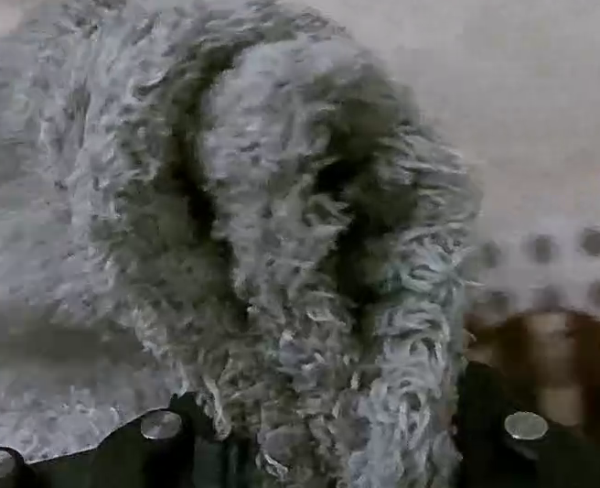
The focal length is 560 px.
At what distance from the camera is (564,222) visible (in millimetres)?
177

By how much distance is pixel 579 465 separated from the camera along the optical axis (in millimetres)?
67

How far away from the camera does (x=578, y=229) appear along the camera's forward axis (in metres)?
0.175

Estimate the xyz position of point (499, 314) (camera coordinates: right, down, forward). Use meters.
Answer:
(0.071, 0.027, 0.195)

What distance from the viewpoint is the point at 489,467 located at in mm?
76

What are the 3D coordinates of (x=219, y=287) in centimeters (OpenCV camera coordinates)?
(-1.2, 0.7, 8.8)

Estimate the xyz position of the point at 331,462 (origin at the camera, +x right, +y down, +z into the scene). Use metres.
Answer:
(0.005, 0.036, 0.089)

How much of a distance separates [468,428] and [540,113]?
12.6cm

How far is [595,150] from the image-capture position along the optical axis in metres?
0.166

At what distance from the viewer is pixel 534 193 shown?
18.0 centimetres

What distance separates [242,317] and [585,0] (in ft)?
0.496

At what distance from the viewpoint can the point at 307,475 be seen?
3.50 inches

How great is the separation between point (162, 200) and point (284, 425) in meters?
0.040

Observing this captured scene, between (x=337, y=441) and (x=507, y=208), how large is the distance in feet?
0.412

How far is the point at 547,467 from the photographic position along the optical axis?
69 mm

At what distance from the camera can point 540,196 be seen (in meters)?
0.179
